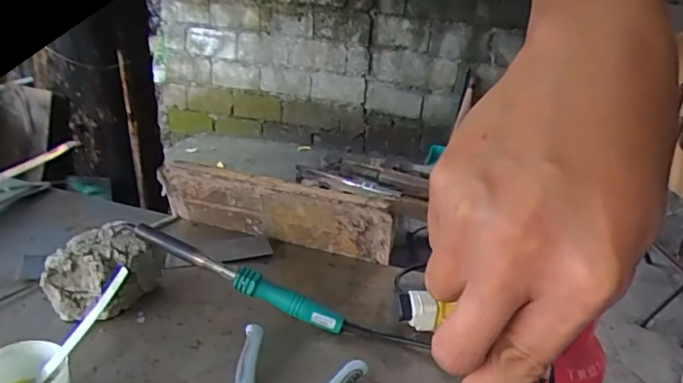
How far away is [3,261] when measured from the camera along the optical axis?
0.630 metres

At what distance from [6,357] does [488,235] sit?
0.441 m

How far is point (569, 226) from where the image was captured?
17.9cm

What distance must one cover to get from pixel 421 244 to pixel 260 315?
68.7cm

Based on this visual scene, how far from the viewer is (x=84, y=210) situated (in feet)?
2.481

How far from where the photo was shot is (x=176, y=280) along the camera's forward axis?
634mm

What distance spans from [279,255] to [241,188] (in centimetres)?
10.3

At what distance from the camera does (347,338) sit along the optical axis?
57.2 centimetres

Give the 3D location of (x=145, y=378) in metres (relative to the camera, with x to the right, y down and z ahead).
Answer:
(-0.183, 0.175, 0.496)

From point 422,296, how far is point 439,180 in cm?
40.5

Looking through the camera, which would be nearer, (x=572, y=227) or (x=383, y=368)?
(x=572, y=227)

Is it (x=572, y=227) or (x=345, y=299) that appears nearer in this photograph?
(x=572, y=227)

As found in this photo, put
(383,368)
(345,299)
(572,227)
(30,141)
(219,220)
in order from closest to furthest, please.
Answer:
(572,227) < (383,368) < (345,299) < (219,220) < (30,141)

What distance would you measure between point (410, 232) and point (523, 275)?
1032 millimetres

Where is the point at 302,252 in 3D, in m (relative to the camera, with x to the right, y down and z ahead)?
(-0.054, 0.084, 0.731)

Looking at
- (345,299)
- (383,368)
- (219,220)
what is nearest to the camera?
(383,368)

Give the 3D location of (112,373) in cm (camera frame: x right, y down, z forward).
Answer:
(-21.4, 17.1, 49.8)

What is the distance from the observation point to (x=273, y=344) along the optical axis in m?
0.567

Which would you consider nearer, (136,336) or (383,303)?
(136,336)

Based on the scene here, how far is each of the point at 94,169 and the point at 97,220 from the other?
882mm

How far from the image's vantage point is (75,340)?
0.447 meters

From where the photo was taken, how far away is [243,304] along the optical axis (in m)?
0.607

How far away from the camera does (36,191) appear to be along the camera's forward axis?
0.768 m
